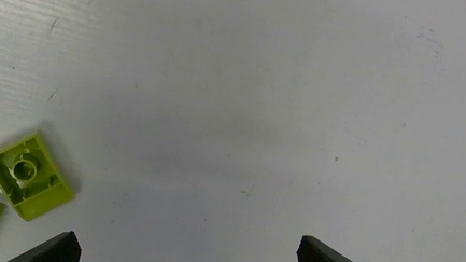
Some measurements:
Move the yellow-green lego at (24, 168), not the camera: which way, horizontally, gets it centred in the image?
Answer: Right
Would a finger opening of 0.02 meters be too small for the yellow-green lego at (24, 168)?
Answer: Yes
